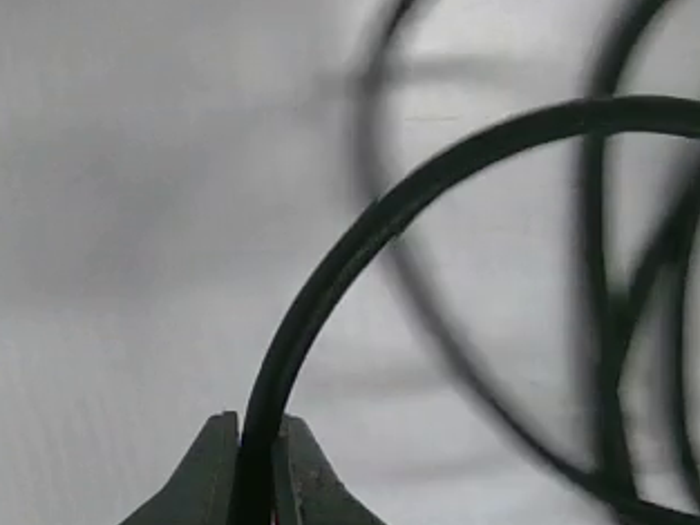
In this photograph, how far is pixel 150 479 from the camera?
22.5cm

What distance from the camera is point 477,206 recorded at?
0.707 feet

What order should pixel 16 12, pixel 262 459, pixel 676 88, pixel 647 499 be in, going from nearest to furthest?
1. pixel 262 459
2. pixel 16 12
3. pixel 676 88
4. pixel 647 499

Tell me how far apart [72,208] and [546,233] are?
0.12 metres

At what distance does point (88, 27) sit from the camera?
0.19 m

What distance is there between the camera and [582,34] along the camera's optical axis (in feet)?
0.68

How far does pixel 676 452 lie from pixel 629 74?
10.1 centimetres

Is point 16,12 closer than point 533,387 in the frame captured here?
Yes

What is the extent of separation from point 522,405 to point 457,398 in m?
0.02

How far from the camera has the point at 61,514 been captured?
8.87 inches

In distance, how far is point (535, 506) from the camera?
24.0 centimetres

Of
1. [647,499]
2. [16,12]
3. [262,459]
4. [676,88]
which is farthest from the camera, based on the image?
[647,499]

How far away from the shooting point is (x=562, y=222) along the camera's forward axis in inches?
8.60

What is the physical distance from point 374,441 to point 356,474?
1.1 centimetres

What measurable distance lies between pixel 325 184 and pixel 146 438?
0.08 meters

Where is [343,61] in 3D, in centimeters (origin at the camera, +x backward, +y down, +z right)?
(-20.3, -4.5, -0.3)

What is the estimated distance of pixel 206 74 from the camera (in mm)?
200

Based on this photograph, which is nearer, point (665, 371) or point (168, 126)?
point (168, 126)

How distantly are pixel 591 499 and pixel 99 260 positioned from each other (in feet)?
0.48

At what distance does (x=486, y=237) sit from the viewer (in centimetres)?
21.8

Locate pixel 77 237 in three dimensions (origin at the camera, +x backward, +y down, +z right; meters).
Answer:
(-0.206, -0.006, -0.067)

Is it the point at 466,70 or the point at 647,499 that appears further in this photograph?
the point at 647,499

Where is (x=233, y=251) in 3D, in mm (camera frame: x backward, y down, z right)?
(-212, -2, -30)
